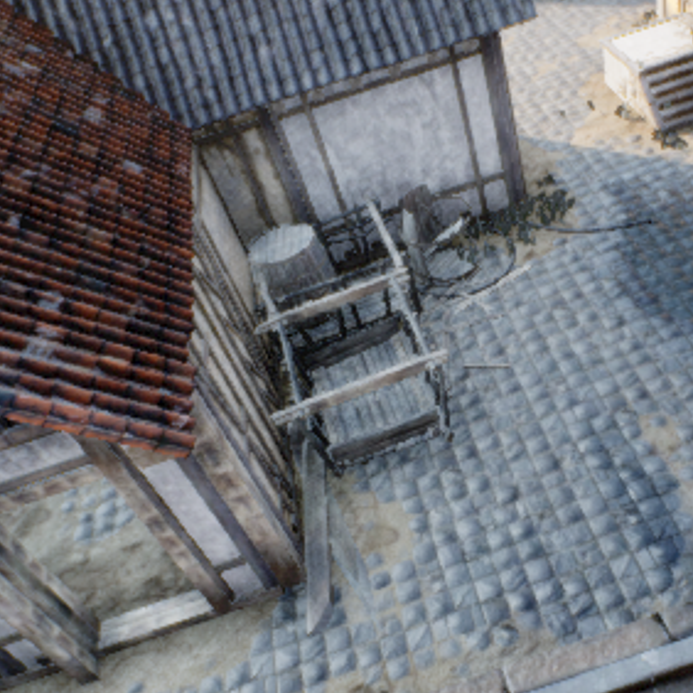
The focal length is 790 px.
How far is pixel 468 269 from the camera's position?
11.0 metres

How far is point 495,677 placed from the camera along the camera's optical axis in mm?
6413

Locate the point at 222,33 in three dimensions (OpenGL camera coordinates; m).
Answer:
(-1.35, 3.55, -9.64)

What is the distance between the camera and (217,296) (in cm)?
865

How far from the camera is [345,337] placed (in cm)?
1057

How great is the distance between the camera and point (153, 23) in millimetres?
9713

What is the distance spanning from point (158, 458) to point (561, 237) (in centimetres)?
742

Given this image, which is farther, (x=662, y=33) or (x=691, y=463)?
(x=662, y=33)

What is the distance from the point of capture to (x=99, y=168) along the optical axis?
7.75 metres

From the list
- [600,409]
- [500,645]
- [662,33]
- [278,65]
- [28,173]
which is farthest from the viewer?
[662,33]

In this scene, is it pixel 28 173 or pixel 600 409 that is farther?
pixel 600 409

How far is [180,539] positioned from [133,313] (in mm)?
2163

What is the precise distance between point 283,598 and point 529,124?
951cm

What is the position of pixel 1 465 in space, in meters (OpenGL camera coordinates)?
(-2.63, -0.96, -6.43)

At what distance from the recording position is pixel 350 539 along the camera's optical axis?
8057mm

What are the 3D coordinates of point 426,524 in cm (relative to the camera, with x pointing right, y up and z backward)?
(85, -186, -795)

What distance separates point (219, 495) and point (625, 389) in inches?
179

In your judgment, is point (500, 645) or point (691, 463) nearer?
point (500, 645)

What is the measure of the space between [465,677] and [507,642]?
1.57 feet

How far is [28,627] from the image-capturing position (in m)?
7.16

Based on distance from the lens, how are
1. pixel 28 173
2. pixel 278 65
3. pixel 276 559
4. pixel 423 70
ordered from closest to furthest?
1. pixel 28 173
2. pixel 276 559
3. pixel 278 65
4. pixel 423 70

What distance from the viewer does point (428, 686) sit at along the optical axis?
6611 millimetres

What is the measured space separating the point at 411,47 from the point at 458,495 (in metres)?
5.18
